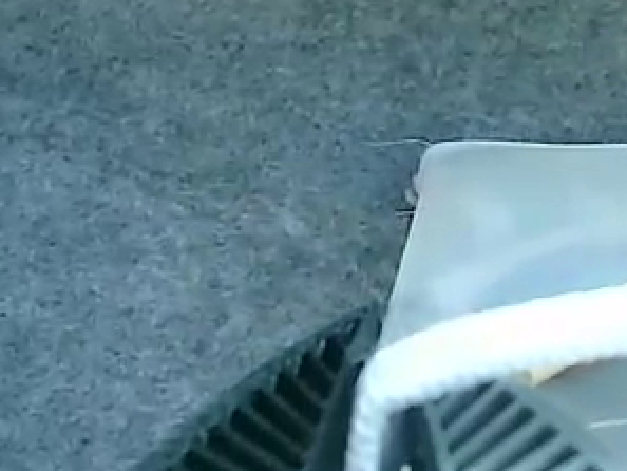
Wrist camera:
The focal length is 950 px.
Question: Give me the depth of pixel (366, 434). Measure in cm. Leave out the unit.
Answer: 11.3

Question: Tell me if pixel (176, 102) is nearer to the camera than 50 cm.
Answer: yes

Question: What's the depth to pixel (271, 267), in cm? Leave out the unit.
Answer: 27.2

